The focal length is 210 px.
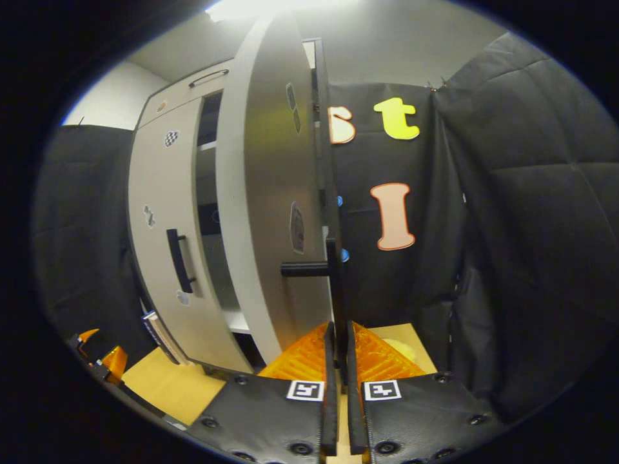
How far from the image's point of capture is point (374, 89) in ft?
2.594

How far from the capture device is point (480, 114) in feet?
1.397

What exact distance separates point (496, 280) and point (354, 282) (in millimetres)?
625

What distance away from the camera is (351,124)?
2.715 feet

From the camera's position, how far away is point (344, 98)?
82.0 cm

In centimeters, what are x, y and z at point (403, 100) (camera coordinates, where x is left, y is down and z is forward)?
(-44.6, -77.1, 77.1)

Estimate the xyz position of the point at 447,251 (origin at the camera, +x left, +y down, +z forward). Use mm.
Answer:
(-634, 99, 801)

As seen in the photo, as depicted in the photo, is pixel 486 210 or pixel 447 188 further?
pixel 447 188

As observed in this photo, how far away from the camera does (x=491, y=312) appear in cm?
54.2

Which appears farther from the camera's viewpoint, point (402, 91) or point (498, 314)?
point (402, 91)

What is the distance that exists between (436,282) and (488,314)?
327 millimetres

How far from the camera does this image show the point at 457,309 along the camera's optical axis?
0.750 m

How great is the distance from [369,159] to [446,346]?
116.0 cm

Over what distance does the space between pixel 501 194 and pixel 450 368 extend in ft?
3.397

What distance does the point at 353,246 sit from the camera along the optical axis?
2.890 feet

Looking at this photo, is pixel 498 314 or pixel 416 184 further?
pixel 416 184

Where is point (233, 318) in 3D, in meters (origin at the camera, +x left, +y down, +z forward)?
(0.193, 0.236, 0.442)

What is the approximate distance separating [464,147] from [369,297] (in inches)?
34.72

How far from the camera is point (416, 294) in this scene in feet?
2.842

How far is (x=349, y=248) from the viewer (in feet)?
2.895

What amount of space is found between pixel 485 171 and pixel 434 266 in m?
0.550
